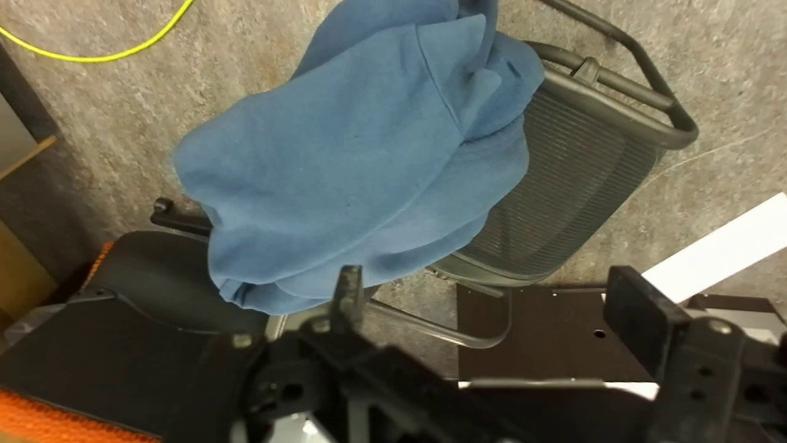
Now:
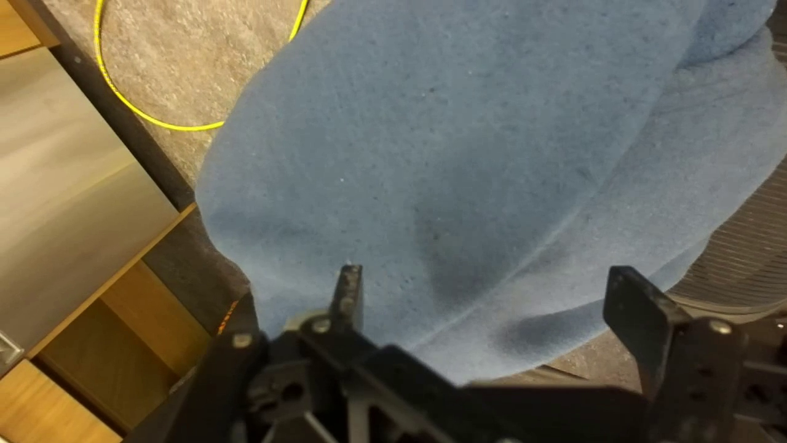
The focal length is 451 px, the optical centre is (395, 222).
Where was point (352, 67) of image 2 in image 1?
[315, 113]
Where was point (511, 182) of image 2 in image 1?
[386, 184]
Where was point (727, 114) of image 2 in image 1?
[483, 165]
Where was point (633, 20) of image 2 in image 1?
[443, 126]
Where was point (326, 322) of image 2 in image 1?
on the gripper
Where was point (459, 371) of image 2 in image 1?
hidden
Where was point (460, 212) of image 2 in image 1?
[361, 194]
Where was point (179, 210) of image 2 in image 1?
[38, 141]
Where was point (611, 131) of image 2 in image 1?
[430, 169]
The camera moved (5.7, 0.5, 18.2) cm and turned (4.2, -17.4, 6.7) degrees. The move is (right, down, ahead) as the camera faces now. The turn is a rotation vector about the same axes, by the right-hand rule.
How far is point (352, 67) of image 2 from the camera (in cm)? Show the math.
In image 1: (315, 113)
Lens distortion: small
With the camera's turn undone = (315, 113) rotated by (-4.2, 17.4, -6.7) degrees = (443, 150)
Shift in x = 443 - 352 = 91 px
Pixels from centre = 443 - 395 = 48 px
Depth = (focal length * move right - pixels from centre * move ahead) / shift = (451 * 5.7 - 48 * 18.2) / 91 = (2570.7 - 873.6) / 91 = 1697.1 / 91 = 18.6 cm
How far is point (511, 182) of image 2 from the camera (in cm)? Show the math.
In image 1: (386, 184)
Lens distortion: small
With the camera's turn undone = (386, 184) rotated by (-4.2, 17.4, -6.7) degrees = (523, 210)
Shift in y = 210 - 182 = 28 px
Pixels from centre = 210 - 222 = -12 px
Depth = (focal length * move down - pixels from centre * move ahead) / shift = (451 * 0.5 - (-12) * 18.2) / 28 = (225.5 - (-218.4)) / 28 = 443.9 / 28 = 15.9 cm
